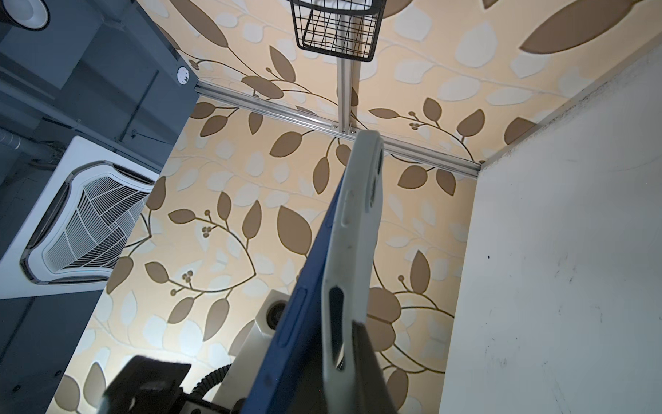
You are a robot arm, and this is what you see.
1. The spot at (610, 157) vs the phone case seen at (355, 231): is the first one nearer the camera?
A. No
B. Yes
A
